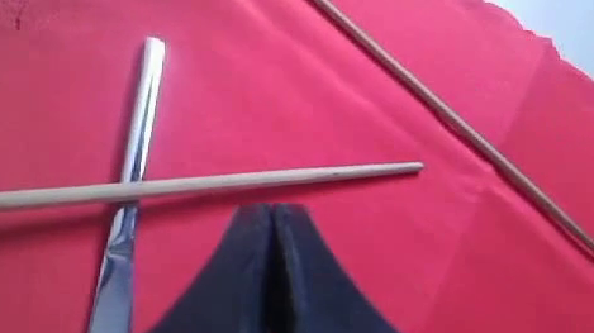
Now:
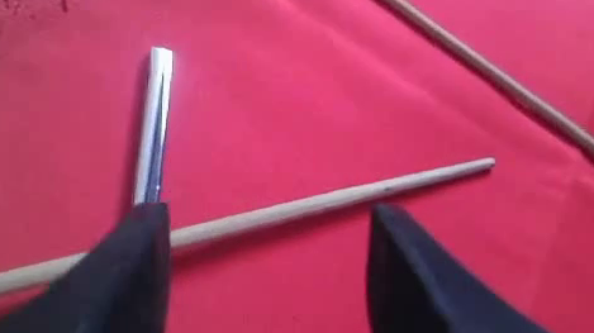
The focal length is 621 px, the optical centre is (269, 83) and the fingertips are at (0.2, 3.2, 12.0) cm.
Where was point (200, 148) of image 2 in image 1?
[182, 123]
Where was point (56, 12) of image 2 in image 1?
out of view
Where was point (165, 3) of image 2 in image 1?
[161, 3]
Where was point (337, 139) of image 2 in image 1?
[297, 131]
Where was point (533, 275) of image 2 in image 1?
[448, 258]
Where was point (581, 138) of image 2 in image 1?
[496, 157]
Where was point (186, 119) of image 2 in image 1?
[172, 97]
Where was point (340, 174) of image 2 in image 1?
[296, 157]
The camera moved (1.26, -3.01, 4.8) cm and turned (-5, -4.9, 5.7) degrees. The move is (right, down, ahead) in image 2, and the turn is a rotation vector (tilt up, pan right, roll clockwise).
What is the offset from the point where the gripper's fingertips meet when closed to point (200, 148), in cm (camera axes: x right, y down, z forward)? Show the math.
In image 1: (182, 123)
Lens distortion: small
With the camera's turn undone = (182, 123) rotated by (5, 4.9, -5.7) degrees = (237, 74)
Parallax in y = 74 - 148 = -74 px
Pixels from centre = 74 - 83 = -9 px
Depth = (focal length × move down - pixels from centre × move ahead) / parallax = (621 × (-3.01) - (-9) × 4.8) / (-74) = (-1869.21 - (-43.2)) / (-74) = -1826.01 / (-74) = 24.7 cm
Right of the camera = (x - centre x) × depth / focal length = (200 - 269) × 24.7 / 621 = -2.7 cm
Down from the camera = (y - centre y) × depth / focal length = (148 - 83) × 24.7 / 621 = 2.6 cm
From the fingertips = (right, down, depth) - fingertips = (-2.7, 2.6, 24.7) - (0.2, 3.2, 12.0) = (-2.9, -0.6, 12.7) cm
Between the fingers? no
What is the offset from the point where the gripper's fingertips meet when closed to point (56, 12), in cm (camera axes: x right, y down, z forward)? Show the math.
In image 1: out of view, so can't triangulate
Depth ≈ 25.7 cm
Right of the camera = (x - centre x) × depth / focal length = (56 - 269) × 25.7 / 621 = -8.8 cm
Down from the camera = (y - centre y) × depth / focal length = (12 - 83) × 25.7 / 621 = -2.9 cm
From the fingertips = (right, down, depth) - fingertips = (-8.8, -2.9, 25.7) - (0.2, 3.2, 12.0) = (-9.0, -6.1, 13.7) cm
Between the fingers? no
